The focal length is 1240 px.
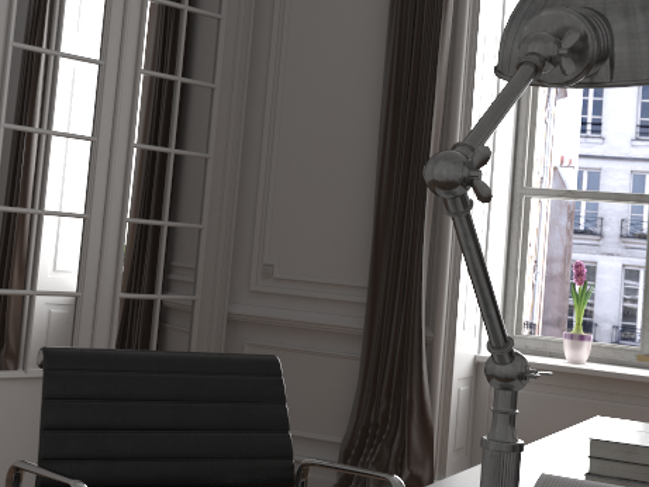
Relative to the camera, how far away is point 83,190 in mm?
5291

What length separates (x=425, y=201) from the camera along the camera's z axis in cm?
560

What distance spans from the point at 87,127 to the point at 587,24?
4.43m

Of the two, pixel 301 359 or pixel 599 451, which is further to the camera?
pixel 301 359

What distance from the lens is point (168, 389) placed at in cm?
226

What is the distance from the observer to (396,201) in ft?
18.6

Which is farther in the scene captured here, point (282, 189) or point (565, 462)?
point (282, 189)

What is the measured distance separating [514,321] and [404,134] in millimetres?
1170

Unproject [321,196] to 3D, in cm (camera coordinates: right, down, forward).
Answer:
(-1, -23, 590)

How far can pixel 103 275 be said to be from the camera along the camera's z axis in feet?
17.7

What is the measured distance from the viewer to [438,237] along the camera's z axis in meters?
5.64

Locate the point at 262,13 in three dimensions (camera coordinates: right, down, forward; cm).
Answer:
(-31, -114, 607)

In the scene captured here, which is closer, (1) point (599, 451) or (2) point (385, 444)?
(1) point (599, 451)

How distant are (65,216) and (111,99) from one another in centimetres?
56

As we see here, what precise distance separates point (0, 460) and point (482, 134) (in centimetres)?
450

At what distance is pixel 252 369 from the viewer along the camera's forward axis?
7.75ft

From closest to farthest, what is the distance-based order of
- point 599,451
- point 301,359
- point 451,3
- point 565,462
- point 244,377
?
1. point 599,451
2. point 244,377
3. point 565,462
4. point 451,3
5. point 301,359

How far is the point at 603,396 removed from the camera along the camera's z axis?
18.7ft

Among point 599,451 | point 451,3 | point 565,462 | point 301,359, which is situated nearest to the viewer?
point 599,451

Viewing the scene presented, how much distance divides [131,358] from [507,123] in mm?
4094

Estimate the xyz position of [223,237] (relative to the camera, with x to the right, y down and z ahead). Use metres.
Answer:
(-0.48, -0.03, 5.94)

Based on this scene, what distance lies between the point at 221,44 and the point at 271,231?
929 mm

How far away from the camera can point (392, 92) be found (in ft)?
18.6
